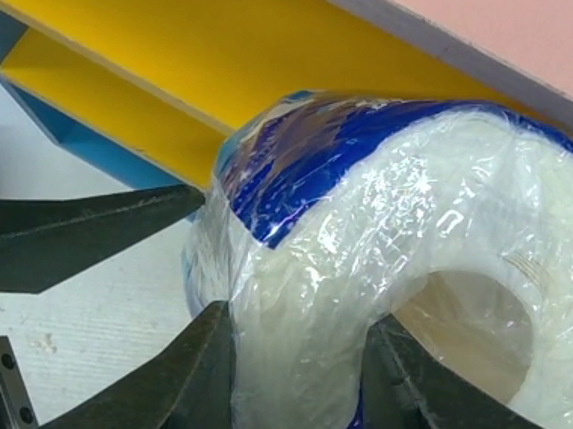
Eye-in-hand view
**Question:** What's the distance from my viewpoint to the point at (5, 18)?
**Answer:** about 40.6 cm

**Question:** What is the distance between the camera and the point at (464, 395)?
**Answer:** about 8.8 cm

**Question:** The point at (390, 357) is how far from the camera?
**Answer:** about 10.5 cm

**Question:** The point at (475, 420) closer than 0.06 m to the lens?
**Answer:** no

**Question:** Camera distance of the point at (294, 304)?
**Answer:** about 13.0 cm

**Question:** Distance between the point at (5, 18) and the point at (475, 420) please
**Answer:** about 40.7 cm

